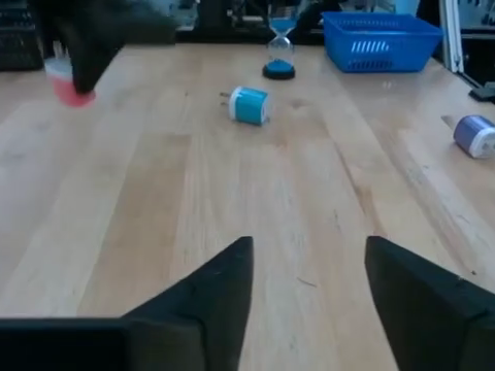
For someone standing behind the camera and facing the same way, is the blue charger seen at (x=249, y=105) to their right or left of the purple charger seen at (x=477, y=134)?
Left
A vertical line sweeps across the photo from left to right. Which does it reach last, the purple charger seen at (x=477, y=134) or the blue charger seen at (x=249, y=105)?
The purple charger
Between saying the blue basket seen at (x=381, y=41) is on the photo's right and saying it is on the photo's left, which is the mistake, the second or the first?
The second
